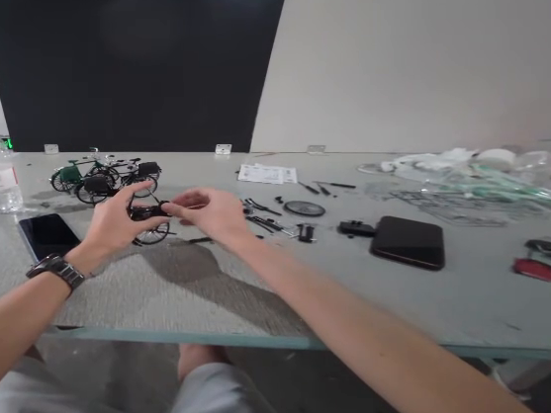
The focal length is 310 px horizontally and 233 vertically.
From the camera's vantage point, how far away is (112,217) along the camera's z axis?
13.80 inches

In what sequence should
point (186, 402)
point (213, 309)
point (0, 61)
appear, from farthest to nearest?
point (0, 61)
point (186, 402)
point (213, 309)

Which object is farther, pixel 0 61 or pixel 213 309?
pixel 0 61

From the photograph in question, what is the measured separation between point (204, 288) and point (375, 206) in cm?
46.6

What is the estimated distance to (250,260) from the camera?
37.9cm

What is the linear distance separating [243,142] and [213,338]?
33.10 inches

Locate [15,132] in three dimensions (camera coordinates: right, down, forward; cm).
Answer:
(-76.7, -31.8, 73.9)

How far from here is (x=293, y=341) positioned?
367 mm

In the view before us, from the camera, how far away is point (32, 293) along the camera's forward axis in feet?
0.80

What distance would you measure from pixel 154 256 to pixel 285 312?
176 mm

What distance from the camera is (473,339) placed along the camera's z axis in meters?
0.44

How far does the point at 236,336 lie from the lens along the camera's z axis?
0.34 meters

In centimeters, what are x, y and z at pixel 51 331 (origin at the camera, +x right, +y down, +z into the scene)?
(-21.4, 17.9, 26.6)

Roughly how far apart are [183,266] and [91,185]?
26.2 centimetres

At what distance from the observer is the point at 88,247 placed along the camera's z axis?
32.1cm

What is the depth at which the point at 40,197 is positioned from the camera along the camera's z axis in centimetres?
51.7

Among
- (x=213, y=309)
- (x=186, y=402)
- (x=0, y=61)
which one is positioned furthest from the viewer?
(x=0, y=61)

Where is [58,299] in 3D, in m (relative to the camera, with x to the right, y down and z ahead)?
(-0.206, 0.133, 0.267)

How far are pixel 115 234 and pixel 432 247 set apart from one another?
0.46 metres

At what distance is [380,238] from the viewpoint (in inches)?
24.04

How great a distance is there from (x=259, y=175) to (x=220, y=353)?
565mm
